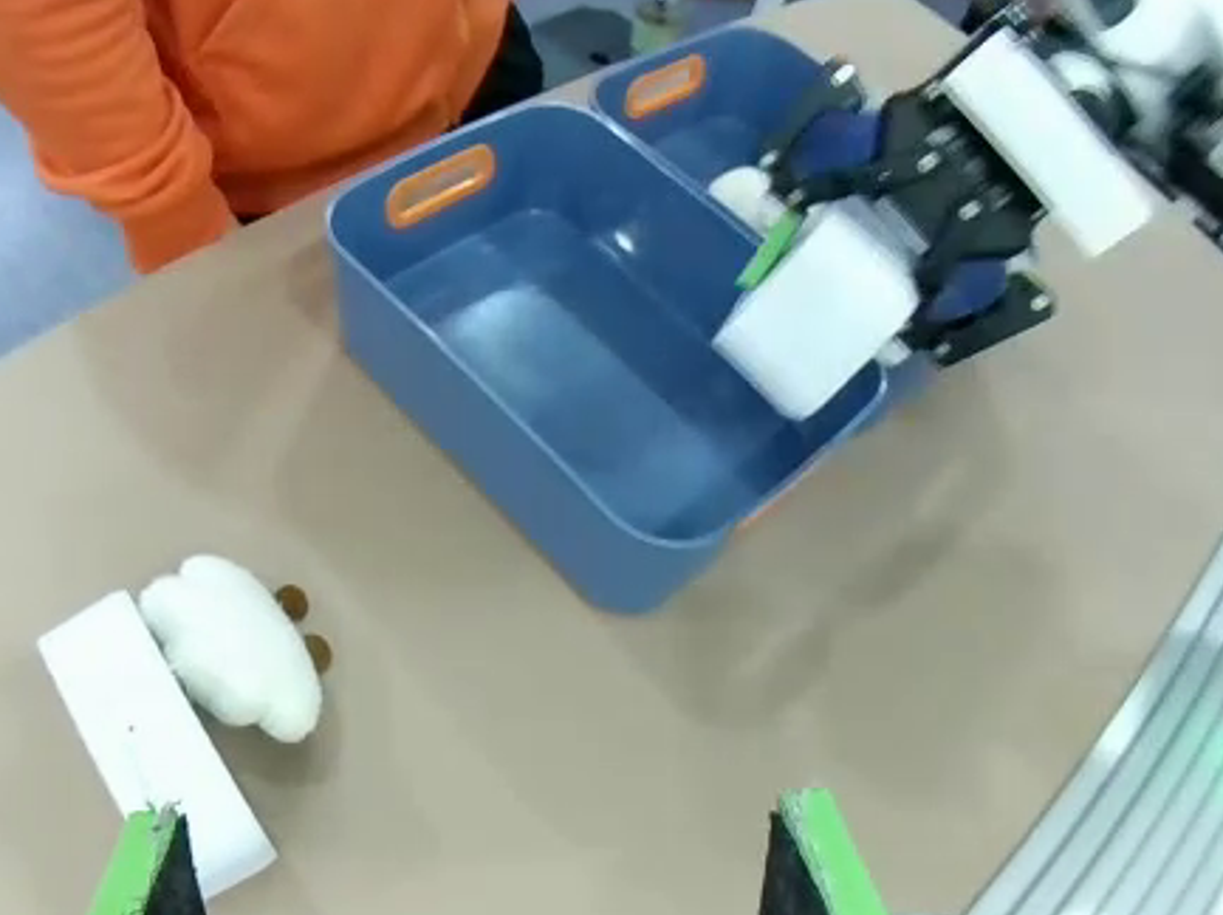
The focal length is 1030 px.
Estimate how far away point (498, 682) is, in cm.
51.2
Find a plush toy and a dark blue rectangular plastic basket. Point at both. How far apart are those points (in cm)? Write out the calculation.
Plush toy: pixel (244, 665), depth: about 45.2 cm
Dark blue rectangular plastic basket: pixel (538, 283), depth: about 63.3 cm
Offset in the image plane: about 26.3 cm
Depth offset = 63.3 - 45.2 = 18.1 cm
Straight-line distance = sqrt(offset in the image plane^2 + depth offset^2) = sqrt(26.3^2 + 18.1^2) = 31.9 cm
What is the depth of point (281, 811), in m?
0.47
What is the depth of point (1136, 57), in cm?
28.7
